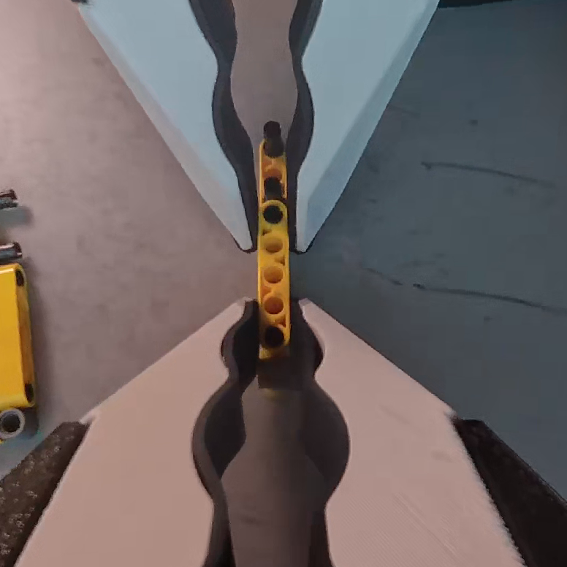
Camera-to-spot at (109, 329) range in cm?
15.9 centimeters

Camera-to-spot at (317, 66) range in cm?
12.0 centimeters

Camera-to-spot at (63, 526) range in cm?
7.4 centimeters

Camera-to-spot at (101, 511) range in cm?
7.6 centimeters

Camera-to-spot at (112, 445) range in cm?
8.9 centimeters

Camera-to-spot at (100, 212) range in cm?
17.2 centimeters

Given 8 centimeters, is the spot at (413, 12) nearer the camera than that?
no

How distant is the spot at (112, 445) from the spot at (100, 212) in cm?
9.8 centimeters

